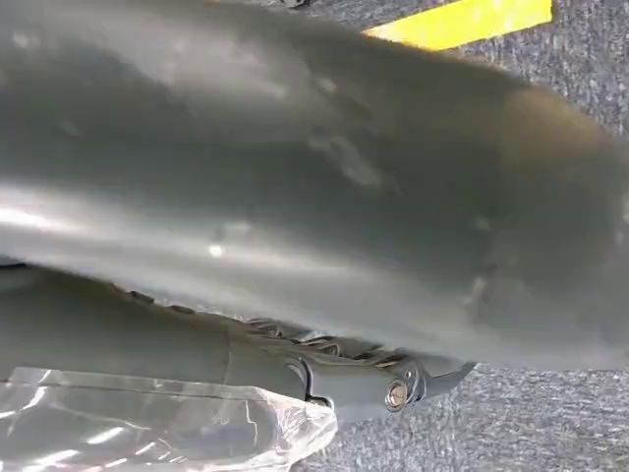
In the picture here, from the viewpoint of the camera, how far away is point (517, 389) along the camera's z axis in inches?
24.71

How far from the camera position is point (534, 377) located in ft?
2.01

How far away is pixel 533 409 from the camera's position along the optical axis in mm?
621

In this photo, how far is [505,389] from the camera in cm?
63.5

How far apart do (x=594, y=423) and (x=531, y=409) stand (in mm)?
87

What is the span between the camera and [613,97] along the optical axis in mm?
507

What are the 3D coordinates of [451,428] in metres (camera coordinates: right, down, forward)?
(0.230, 0.322, 0.688)

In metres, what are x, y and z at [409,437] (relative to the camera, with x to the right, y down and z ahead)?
(0.166, 0.352, 0.726)

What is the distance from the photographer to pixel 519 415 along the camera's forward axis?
24.88 inches

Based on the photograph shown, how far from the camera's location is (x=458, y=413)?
67.8 cm

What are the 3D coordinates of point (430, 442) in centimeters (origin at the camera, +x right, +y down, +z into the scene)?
(20.0, 35.4, 70.8)

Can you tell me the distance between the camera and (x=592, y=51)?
510mm

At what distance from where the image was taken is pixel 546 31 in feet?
1.74
